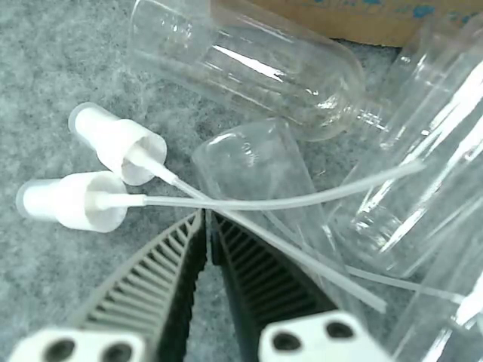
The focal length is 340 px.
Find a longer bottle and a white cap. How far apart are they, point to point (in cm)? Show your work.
Longer bottle: at (300, 78), depth: about 16.3 cm
White cap: at (109, 135), depth: about 14.7 cm
Difference in the image plane: about 9.0 cm
Depth difference = 16.3 - 14.7 = 1.6 cm
Total distance = sqrt(difference in the image plane^2 + depth difference^2) = sqrt(9.0^2 + 1.6^2) = 9.1 cm
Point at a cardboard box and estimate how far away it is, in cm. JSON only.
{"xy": [367, 22], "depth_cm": 16.4}
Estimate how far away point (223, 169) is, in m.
0.157
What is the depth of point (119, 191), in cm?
14.9
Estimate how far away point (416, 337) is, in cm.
14.2
